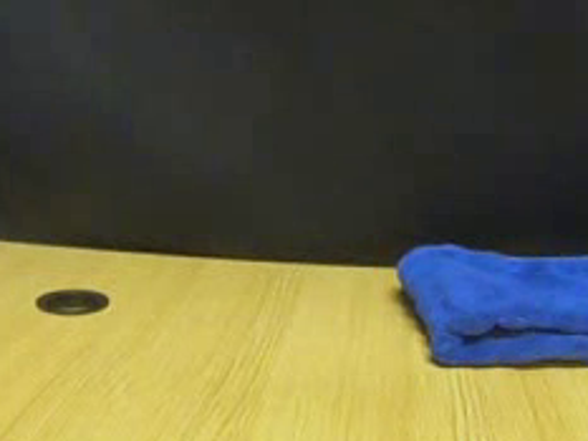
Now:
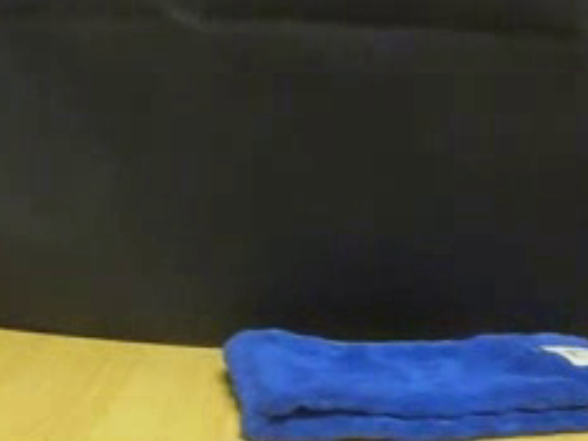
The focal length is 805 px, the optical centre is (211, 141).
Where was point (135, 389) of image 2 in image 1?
[309, 312]
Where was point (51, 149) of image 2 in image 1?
[210, 65]
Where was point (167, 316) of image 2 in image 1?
[340, 233]
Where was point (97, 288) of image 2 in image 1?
[262, 209]
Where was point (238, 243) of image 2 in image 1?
[411, 157]
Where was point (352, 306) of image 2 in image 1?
[529, 222]
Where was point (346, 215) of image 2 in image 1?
[524, 126]
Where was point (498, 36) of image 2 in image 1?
out of view
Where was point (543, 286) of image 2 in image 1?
out of view
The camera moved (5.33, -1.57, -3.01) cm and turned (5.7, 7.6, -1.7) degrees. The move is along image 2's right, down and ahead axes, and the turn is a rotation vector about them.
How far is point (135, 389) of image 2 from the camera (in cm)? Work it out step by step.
Same point in image 1: (309, 312)
Lens distortion: too large to triangulate
Depth by eye ≈ 60.7 cm
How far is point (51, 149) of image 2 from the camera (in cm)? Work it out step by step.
Same point in image 1: (210, 65)
Lens distortion: too large to triangulate
Depth by eye ≈ 71.9 cm
